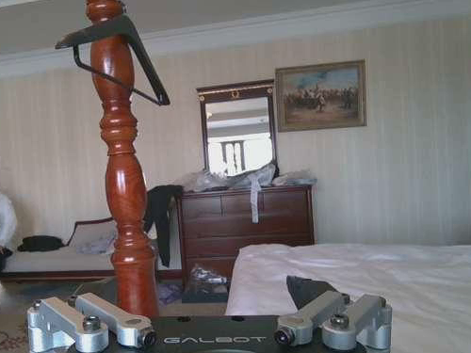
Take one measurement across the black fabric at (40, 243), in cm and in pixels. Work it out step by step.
Physical span ≈ 41.4 cm
Opposite edges: (21, 244), (62, 242)
Span in the image = sqrt((62 - 21)^2 + (244 - 242)^2) = 41 px
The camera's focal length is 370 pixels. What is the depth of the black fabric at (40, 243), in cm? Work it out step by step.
Depth = focal length * physical span / span in the image = 370 * 41.4 / 41 = 373.6 cm
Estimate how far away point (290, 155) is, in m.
3.619
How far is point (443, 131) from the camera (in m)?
3.370
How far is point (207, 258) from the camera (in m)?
3.324
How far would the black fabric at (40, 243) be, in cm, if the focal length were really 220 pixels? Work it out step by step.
Depth = focal length * physical span / span in the image = 220 * 41.4 / 41 = 222.1 cm
